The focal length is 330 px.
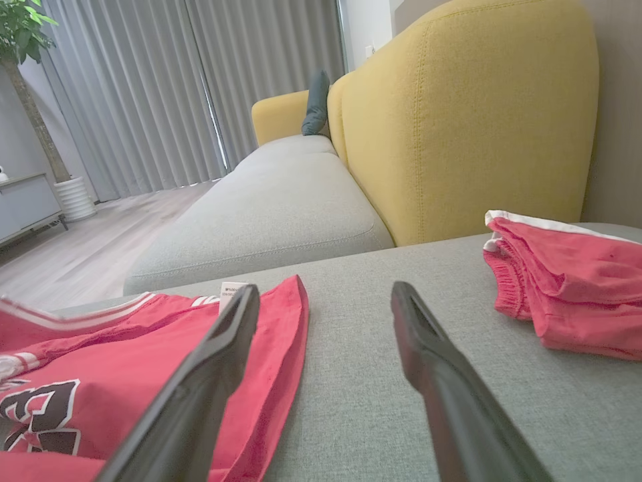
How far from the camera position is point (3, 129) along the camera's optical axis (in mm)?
2755

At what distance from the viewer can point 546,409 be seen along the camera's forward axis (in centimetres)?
18.5

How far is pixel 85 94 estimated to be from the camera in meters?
3.457

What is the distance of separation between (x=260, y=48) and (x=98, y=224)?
7.418ft

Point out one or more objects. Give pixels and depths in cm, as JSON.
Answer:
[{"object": "backrest", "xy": [467, 120], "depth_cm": 49.5}, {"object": "jersey", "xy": [113, 375], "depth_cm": 21.9}, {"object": "shorts", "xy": [614, 288], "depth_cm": 20.5}]

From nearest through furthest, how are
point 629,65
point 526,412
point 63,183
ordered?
point 526,412, point 629,65, point 63,183

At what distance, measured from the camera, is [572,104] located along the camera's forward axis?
1.600 feet

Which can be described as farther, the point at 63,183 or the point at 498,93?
the point at 63,183

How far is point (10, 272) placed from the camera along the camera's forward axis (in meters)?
1.999

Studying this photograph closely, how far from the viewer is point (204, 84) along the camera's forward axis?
3.477 m

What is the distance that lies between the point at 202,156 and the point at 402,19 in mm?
2774

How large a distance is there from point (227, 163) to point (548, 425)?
3.893m

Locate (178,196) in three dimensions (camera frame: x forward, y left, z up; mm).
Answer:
(3284, 1408, 435)

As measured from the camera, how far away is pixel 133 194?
3.838m

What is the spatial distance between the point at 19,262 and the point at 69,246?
319mm

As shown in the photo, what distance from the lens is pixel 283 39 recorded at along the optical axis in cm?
337.2

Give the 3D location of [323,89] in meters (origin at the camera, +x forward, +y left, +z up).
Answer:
(2.293, -0.015, 1.013)

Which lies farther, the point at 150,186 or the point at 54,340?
the point at 150,186
